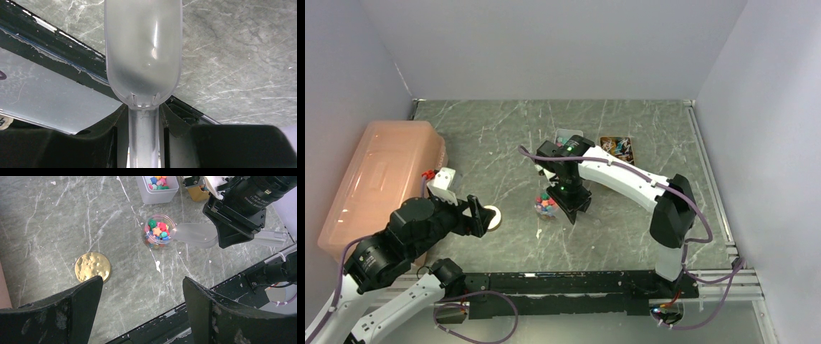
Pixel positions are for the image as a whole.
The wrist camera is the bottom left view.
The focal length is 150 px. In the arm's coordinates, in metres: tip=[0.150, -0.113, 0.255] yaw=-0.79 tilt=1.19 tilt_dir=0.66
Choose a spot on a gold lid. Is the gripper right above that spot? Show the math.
Gold lid: pixel (93, 267)
Where the gripper would land: (116, 294)
Gap right in the image ≈ -0.062 m
Gap up in the image ≈ 0.061 m
Image right, in the arm's axes = (cos(yaw), sin(yaw)) = (cos(-0.79), sin(-0.79)) = (0.704, -0.710)
Image up, in the arm's axes = (-sin(yaw), cos(yaw)) = (0.710, 0.704)
Move = gap right × image right + gap up × image up = -0.062 × (0.704, -0.710) + 0.061 × (0.710, 0.704) = (0.000, 0.087) m
Goal = tip + move = (0.150, -0.113) + (0.000, 0.087) = (0.150, -0.026) m
Length of the move = √(0.000² + 0.087²) = 0.087 m
Lined up (within 0.02 m)? 0.087 ≥ 0.02, so no
